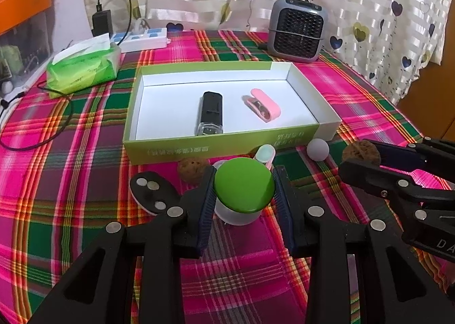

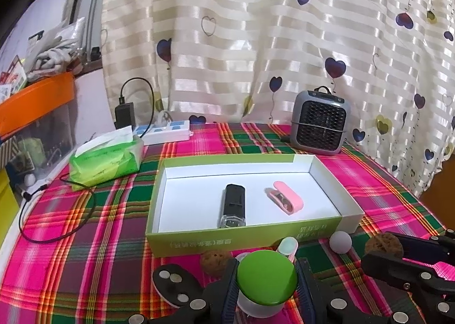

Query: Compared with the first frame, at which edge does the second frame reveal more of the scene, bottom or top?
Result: Top.
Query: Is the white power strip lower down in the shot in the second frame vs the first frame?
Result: Yes.
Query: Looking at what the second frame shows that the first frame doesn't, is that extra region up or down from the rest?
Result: Up.
